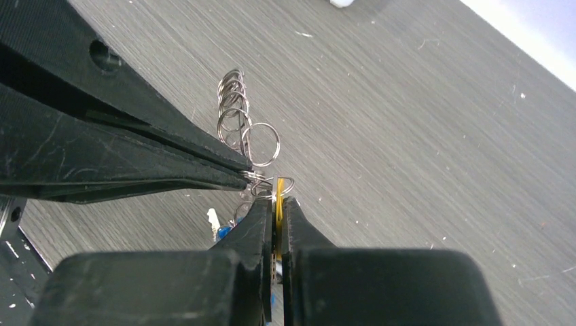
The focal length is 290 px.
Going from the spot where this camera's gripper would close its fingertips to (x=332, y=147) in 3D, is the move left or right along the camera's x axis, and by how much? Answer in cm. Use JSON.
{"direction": "right", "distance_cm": 5.8}

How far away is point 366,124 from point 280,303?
0.743 feet

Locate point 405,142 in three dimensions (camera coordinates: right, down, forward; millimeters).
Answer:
(150, -30, 363)

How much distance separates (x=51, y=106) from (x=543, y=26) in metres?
0.687

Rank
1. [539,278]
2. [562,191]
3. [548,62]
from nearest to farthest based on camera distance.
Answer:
[539,278], [562,191], [548,62]

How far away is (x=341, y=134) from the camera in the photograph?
34.6cm

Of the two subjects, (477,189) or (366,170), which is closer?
(366,170)

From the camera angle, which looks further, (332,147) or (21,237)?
(332,147)

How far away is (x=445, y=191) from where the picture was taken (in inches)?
13.63

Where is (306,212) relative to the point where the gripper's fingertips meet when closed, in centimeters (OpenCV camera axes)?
(2.5, 2.8, 14.7)

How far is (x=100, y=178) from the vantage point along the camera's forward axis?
0.084 meters

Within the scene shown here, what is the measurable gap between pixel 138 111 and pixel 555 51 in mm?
676

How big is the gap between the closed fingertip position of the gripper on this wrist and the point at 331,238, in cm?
16.0

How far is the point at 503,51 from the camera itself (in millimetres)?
494

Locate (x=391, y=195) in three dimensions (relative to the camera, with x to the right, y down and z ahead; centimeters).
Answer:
(11.9, 3.3, 32.7)

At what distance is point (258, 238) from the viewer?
0.294ft

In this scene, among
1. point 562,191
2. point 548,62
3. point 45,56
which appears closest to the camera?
point 45,56

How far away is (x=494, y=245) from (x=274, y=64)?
334 mm

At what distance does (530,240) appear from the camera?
343 mm

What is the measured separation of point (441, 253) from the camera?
0.035 m

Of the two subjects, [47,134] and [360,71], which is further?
[360,71]

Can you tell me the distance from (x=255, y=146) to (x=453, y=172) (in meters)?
0.245

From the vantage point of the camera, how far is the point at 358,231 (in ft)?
0.987

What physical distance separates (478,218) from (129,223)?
1.223ft

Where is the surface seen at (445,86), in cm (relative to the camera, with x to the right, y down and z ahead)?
(23.4, -11.6, 42.3)

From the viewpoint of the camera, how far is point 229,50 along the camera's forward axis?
14.19 inches

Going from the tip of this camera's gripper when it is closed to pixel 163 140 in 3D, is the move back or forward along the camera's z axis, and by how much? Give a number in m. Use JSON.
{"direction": "back", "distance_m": 0.047}
